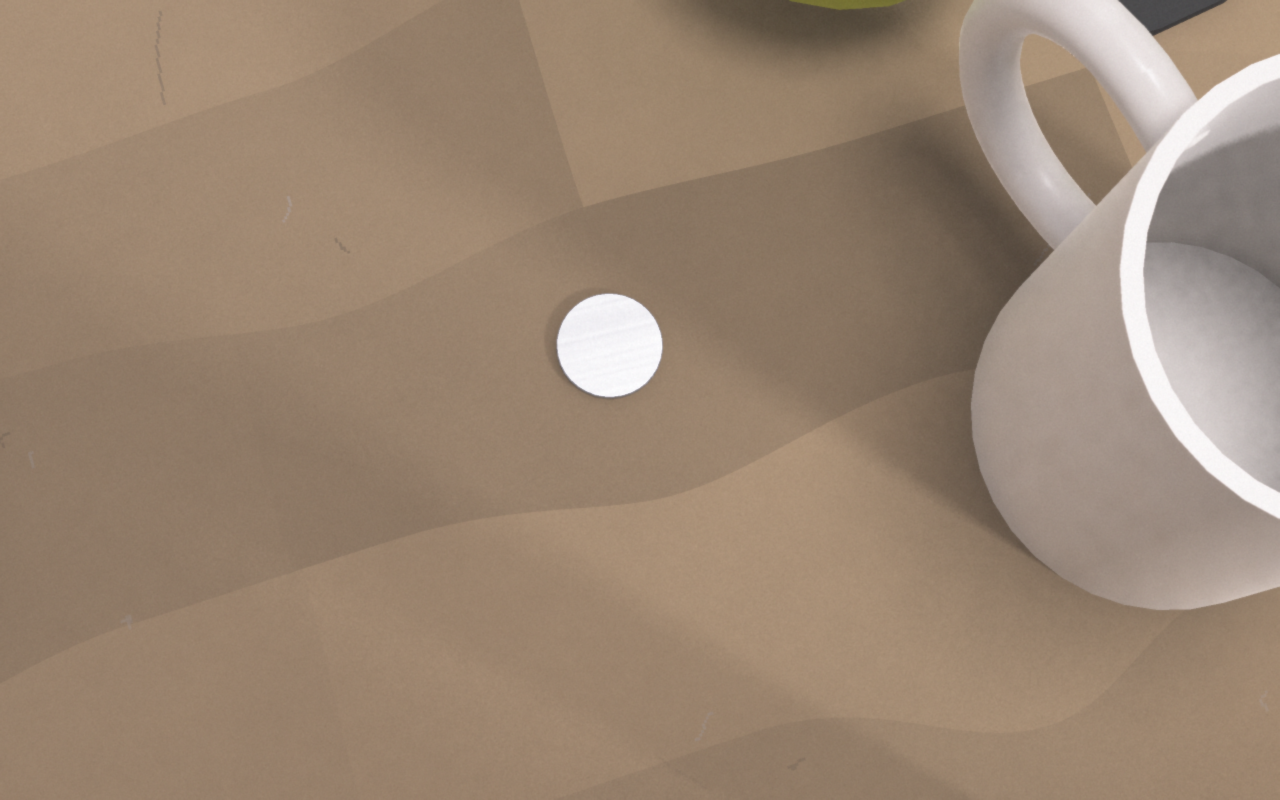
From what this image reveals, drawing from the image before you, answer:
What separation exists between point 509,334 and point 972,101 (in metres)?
0.090

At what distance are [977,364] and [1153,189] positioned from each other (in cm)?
10.2

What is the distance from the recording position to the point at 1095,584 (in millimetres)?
384

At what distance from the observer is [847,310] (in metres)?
0.400

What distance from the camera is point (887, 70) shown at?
40.8 centimetres

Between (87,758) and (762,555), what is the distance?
11.9cm

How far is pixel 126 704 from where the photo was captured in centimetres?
38.2

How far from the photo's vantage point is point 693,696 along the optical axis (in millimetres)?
386

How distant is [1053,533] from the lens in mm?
373

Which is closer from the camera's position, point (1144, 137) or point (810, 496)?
point (1144, 137)

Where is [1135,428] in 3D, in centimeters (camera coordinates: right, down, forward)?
(6.7, 0.4, 30.6)

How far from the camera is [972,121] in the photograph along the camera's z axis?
37.4 cm

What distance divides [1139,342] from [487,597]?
0.447 feet

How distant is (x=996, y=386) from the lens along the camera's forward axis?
37.6 centimetres

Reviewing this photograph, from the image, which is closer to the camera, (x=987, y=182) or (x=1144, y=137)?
(x=1144, y=137)

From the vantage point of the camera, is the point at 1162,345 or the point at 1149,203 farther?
the point at 1162,345

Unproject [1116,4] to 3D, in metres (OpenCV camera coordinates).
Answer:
(0.067, -0.056, 0.319)
